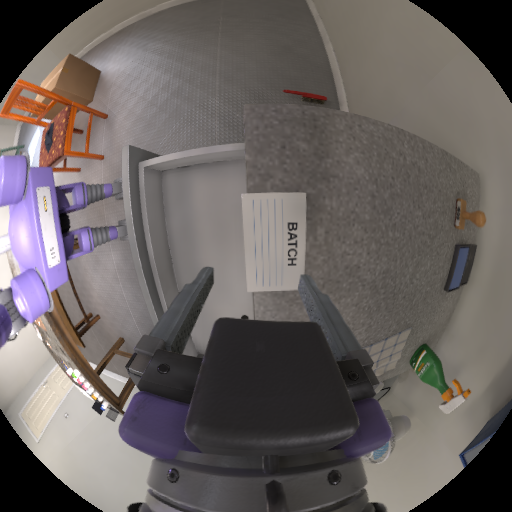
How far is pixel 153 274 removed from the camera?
0.317 m

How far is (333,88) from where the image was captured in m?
0.757

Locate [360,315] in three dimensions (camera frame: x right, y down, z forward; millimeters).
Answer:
(176, 100, 256)

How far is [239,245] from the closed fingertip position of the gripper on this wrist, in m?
0.208

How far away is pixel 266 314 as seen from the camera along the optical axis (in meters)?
0.254

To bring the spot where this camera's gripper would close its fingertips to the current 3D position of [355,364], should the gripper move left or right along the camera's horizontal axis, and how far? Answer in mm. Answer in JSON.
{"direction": "right", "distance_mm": 38}

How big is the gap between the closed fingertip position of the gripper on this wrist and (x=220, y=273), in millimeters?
236

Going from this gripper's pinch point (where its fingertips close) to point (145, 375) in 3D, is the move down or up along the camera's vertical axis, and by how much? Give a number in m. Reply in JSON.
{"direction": "down", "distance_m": 0.018}

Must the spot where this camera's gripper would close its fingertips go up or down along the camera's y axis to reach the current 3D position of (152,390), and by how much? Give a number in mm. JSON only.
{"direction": "down", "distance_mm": 20}

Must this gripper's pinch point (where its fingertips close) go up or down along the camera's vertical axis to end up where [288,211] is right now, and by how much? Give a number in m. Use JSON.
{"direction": "up", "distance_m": 0.074}

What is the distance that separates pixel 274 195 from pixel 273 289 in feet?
0.398

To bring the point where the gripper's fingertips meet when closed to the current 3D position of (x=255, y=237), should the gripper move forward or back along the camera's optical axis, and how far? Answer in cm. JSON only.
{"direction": "forward", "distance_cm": 4.8}

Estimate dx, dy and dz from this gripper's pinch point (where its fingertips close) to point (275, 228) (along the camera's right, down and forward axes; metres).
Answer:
(0.022, -0.055, 0.044)

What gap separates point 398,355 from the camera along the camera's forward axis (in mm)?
298

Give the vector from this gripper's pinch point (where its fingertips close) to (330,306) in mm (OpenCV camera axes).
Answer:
(50, 13, -55)

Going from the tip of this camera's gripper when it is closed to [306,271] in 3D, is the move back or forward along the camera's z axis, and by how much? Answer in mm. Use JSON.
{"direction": "forward", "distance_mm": 64}

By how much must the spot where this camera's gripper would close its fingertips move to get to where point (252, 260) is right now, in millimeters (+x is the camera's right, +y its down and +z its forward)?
(-5, -16, 58)

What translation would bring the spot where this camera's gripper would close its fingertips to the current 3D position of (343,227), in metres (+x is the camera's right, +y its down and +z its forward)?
(0.112, -0.059, 0.044)

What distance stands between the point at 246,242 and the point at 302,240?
6.9 centimetres

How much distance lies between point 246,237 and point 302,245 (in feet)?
0.229
